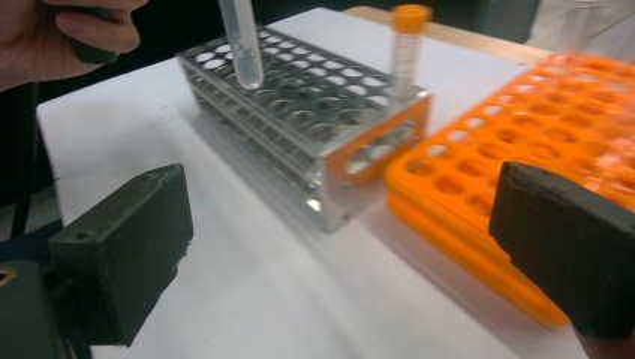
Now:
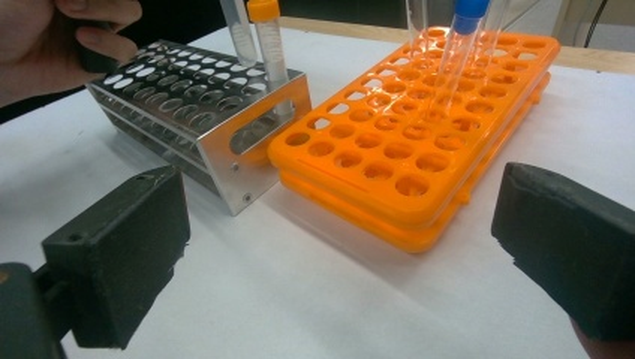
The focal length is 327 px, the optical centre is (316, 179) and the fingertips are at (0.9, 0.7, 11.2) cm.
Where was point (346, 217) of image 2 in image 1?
[465, 265]
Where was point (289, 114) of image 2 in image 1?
[407, 136]
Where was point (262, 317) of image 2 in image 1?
out of view
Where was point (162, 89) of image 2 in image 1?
[269, 84]
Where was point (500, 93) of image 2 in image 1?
out of view
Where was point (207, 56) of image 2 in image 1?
[314, 52]
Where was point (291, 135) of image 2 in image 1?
[410, 161]
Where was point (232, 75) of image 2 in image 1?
[347, 81]
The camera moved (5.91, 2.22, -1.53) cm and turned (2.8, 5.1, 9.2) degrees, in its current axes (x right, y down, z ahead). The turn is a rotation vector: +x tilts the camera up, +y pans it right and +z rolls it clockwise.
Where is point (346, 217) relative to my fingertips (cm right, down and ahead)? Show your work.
Match in image 1: (465, 265)
Lens distortion: small
Corrected for the turn = (465, 265) rotated by (-2.8, -5.1, -9.2) degrees = (445, 257)
Disparity in x = 445 - 346 = 99 px
Pixels from centre = 445 - 316 = 129 px
Depth = (focal length · move right - pixels from centre · move ahead) / disparity = (327 · 5.91 - 129 · (-1.53)) / 99 = (1932.57 - (-197.37)) / 99 = 2129.94 / 99 = 21.5 cm
Right of the camera = (x - centre x) · depth / focal length = (346 - 316) · 21.5 / 327 = 2.0 cm
Down from the camera = (y - centre y) · depth / focal length = (217 - 179) · 21.5 / 327 = 2.5 cm
From the fingertips = (right, down, depth) - fingertips = (2.0, 2.5, 21.5) - (0.9, 0.7, 11.2) = (1.1, 1.8, 10.3) cm
Is that point where the fingertips would close? no
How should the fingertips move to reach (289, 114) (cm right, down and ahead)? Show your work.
Match in image 1: (407, 136)
Lens distortion: small
Corrected for the turn = (407, 136) rotated by (-2.8, -5.1, -9.2) degrees = (369, 141)
Disparity in x = 369 - 289 = 80 px
Pixels from centre = 369 - 316 = 53 px
Depth = (focal length · move right - pixels from centre · move ahead) / disparity = (327 · 5.91 - 53 · (-1.53)) / 80 = (1932.57 - (-81.09)) / 80 = 2013.66 / 80 = 25.2 cm
Right of the camera = (x - centre x) · depth / focal length = (289 - 316) · 25.2 / 327 = -2.1 cm
Down from the camera = (y - centre y) · depth / focal length = (114 - 179) · 25.2 / 327 = -5.0 cm
From the fingertips = (right, down, depth) - fingertips = (-2.1, -5.0, 25.2) - (0.9, 0.7, 11.2) = (-3.0, -5.7, 14.0) cm
Is that point where the fingertips would close? no
